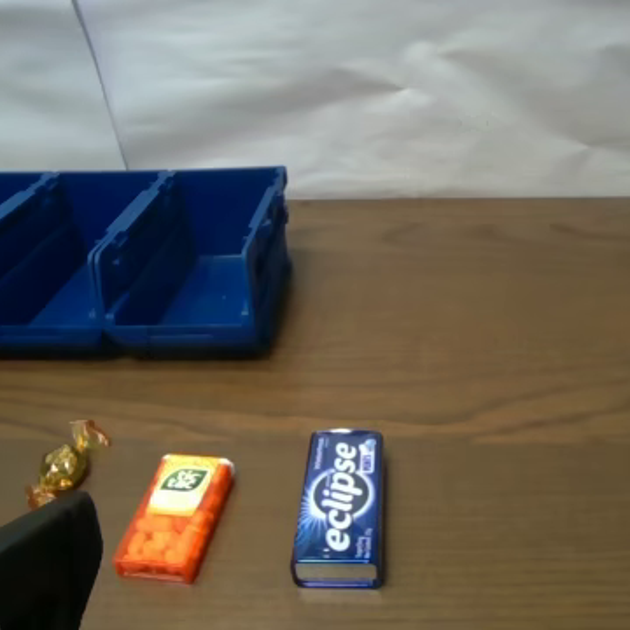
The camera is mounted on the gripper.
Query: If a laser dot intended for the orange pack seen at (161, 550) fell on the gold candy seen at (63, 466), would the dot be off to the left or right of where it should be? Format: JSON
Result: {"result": "left"}
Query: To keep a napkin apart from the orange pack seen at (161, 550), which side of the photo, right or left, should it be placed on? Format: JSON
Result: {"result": "right"}
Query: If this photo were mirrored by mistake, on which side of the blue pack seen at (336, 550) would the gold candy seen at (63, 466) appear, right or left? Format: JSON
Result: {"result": "right"}
